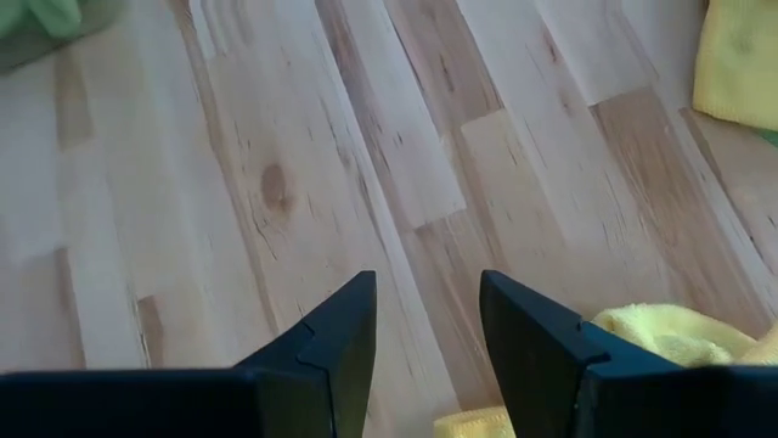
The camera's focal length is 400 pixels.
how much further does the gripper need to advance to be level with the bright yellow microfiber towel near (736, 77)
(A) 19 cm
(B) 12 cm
B

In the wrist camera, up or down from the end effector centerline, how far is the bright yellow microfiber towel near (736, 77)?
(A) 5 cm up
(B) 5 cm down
A

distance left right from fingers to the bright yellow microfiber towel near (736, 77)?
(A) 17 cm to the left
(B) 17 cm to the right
B

